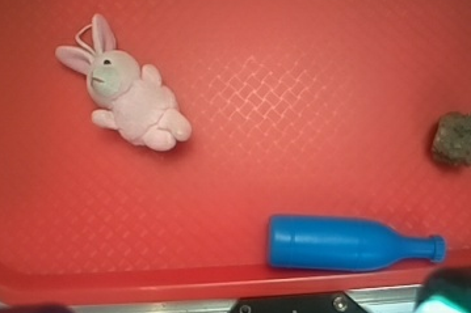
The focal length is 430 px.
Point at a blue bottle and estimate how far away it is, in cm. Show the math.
Pixel: (315, 242)
Edge pixels: (270, 240), (445, 250)
Apparent size = √((445 - 270)² + (250 - 240)²) = 175 px
Actual size ≈ 11.2 cm
Depth = focal length × actual size / apparent size = 430 × 11.2 / 175 = 27.5 cm
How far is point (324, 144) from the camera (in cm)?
28.8
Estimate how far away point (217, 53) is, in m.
0.288
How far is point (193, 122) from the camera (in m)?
0.285
